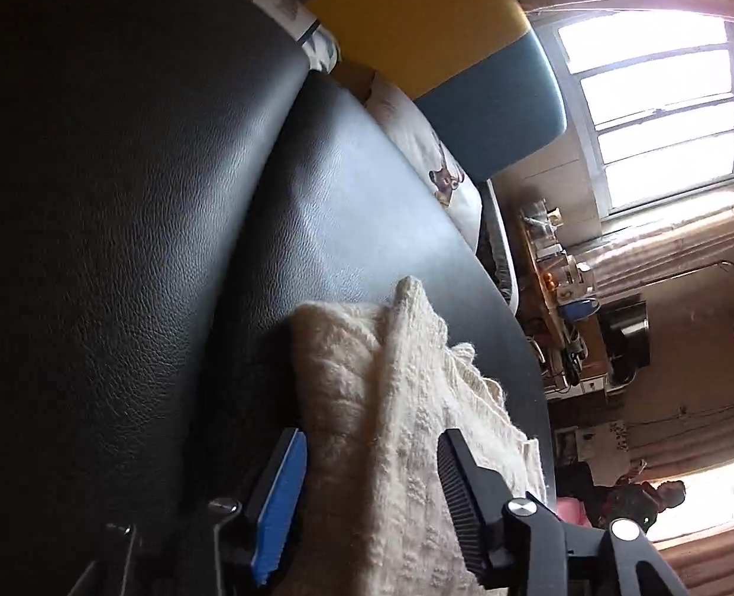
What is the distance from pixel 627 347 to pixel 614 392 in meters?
0.490

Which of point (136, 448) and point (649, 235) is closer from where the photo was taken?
point (136, 448)

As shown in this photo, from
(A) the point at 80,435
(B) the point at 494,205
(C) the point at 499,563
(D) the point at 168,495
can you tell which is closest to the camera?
(C) the point at 499,563

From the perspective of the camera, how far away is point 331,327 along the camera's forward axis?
18.0cm

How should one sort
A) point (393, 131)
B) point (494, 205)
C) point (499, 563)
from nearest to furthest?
point (499, 563)
point (393, 131)
point (494, 205)

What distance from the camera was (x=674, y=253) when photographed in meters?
1.396

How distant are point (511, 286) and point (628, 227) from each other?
1.301 m

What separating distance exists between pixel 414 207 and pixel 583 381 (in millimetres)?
2342

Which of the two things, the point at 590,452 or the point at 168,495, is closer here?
the point at 168,495

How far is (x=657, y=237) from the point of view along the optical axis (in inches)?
55.22

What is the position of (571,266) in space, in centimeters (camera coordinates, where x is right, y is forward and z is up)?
(92.8, 146.8, 16.4)

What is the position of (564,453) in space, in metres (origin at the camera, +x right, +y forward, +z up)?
(1.628, 2.458, -1.235)

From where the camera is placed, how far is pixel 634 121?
1158mm

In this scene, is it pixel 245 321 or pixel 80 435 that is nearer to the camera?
pixel 80 435

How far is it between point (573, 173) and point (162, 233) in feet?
5.617

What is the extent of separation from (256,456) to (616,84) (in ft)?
5.607

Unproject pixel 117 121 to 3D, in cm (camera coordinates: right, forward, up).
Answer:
(-13.3, 14.5, 9.9)

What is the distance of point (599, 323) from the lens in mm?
2345

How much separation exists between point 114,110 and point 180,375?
0.150 m

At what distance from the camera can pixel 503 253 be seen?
965mm

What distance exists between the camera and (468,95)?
868 millimetres

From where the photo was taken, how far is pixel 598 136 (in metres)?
1.279

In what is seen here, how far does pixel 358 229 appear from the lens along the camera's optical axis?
30.1 centimetres
